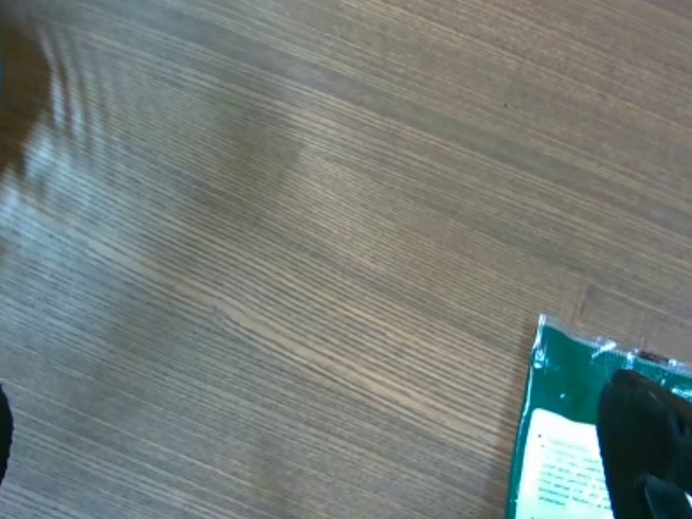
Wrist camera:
If the hand sits mid-frame, which side of it, left or right, has more room to spare because of the green packet at pixel column 559, row 489?
Answer: left
Which half of the photo, right or left, would you crop off to get rid of the green packet at pixel column 559, row 489?
Answer: right
